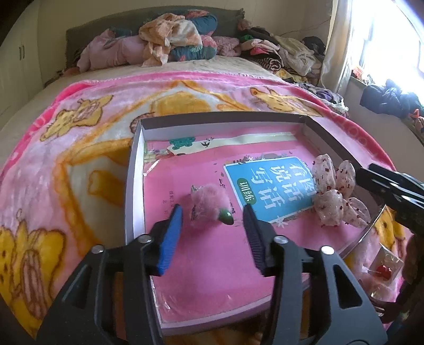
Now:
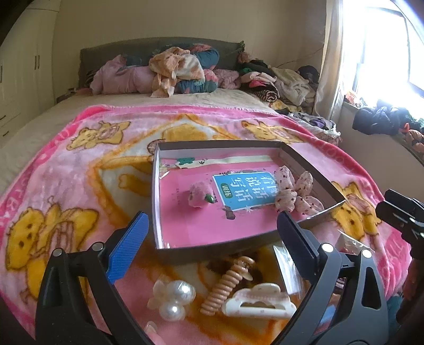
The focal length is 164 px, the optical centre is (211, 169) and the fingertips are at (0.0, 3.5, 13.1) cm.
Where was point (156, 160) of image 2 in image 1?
[136, 147]
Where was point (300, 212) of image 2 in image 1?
[343, 221]
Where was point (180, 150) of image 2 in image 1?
[174, 127]
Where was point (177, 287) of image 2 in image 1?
out of view
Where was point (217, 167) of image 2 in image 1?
[229, 151]
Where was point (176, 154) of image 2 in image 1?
[169, 134]
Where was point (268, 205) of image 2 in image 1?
[305, 211]
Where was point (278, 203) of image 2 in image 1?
[322, 214]
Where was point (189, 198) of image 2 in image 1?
[192, 210]
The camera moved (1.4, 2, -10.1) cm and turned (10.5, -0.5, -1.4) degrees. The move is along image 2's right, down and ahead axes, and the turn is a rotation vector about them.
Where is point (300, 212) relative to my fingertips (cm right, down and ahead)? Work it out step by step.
Match in image 1: (343, 221)
Lens distortion: too large to triangulate
Depth by eye ~ 22.1 cm
Right of the camera ~ 13.8 cm
Down from the camera ~ 6.7 cm
Offset = (right, down, depth) - fingertips = (13.8, 6.7, 22.1) - (0.0, 3.5, 13.1) = (13.8, 3.2, 9.0) cm
If I closed now, would that point be between the fingertips? no
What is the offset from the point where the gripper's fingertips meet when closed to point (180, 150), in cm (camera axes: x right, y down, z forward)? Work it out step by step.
Match in image 1: (174, 127)
Lens distortion: small
Without the rotation = (174, 127) rotated by (-10.5, 0.5, 1.4) degrees = (177, 157)
Parallax in y = 157 - 150 = 7 px, too small to triangulate
Depth by eye ~ 33.0 cm
Right of the camera ~ -6.4 cm
Down from the camera ~ -3.8 cm
Offset = (right, down, depth) - fingertips = (-6.4, -3.8, 33.0) - (0.0, 3.5, 13.1) = (-6.4, -7.3, 19.9) cm
If I closed now, would that point be between the fingertips? no
